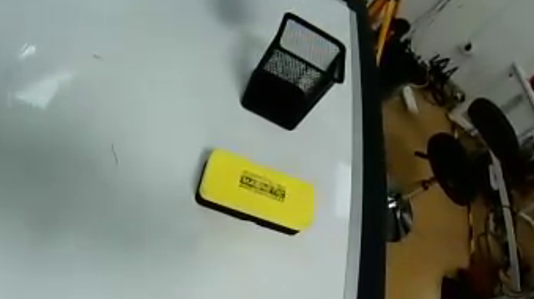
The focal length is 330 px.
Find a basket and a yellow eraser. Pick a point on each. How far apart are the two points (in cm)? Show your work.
Basket: at (301, 66), depth ≈ 30.3 cm
Yellow eraser: at (252, 192), depth ≈ 29.9 cm
Difference across the image ≈ 12.9 cm
Depth difference = 30.3 - 29.9 = 0.4 cm
Straight-line distance = sqrt(difference across the image^2 + depth difference^2) = sqrt(12.9^2 + 0.4^2) = 12.9 cm
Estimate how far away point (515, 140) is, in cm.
108.2
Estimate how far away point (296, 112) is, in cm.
36.1
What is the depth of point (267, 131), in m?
0.37
